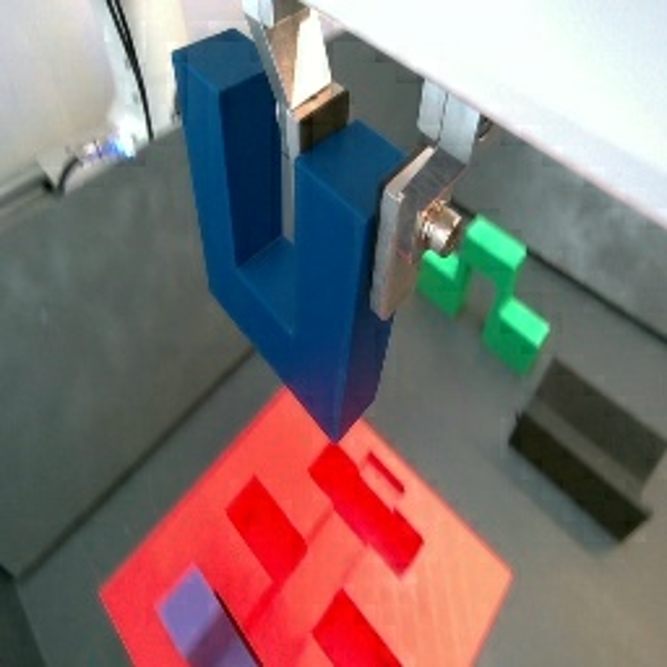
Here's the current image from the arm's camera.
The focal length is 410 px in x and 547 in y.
Input: how about the spot at [457, 267], is it farther than 350 mm from the camera
Output: Yes.
Input: closer to camera: the spot at [433, 230] or the spot at [251, 170]?
Output: spot at [433, 230]
Input: What is the depth value of the spot at [577, 610], in mm? Just the number.
Output: 355
Input: Give me the range from the camera to the spot at [139, 647]. (in mm) Just the number.
Output: 293
Input: Now find how far the spot at [139, 647] is from the spot at [577, 610]. (in mm) Just the number.
Output: 362
Input: How far away from the viewer does the spot at [569, 548] sit, in mm? Just the number.
Output: 381
